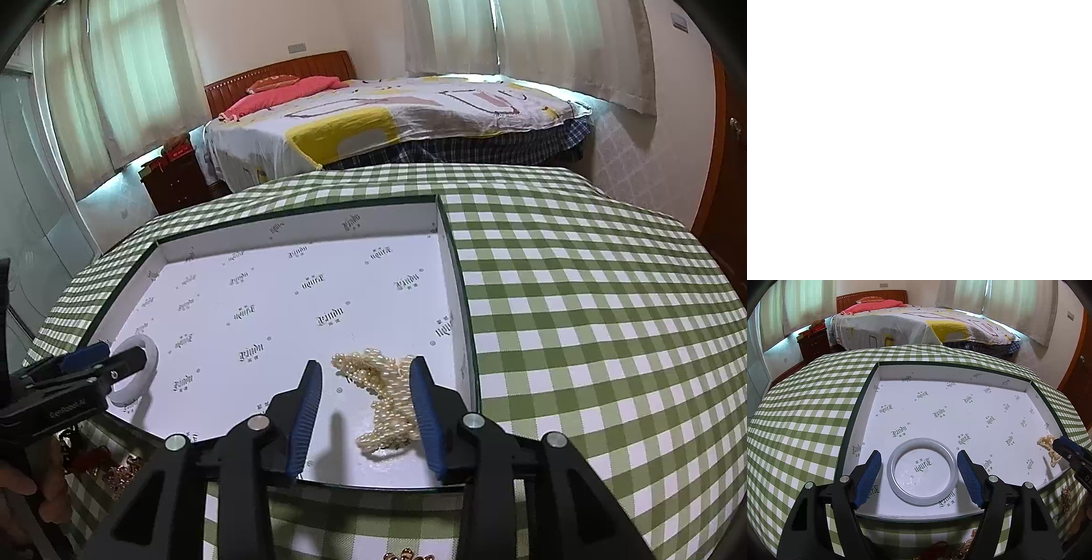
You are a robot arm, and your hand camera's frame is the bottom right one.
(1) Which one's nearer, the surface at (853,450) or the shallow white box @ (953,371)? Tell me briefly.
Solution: It looks like the surface at (853,450) is nearer.
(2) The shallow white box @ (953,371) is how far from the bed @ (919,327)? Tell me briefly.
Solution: 282 millimeters
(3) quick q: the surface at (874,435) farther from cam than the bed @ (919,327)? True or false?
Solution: False
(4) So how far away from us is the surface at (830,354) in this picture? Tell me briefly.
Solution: The camera is 390 millimeters from the surface at (830,354).
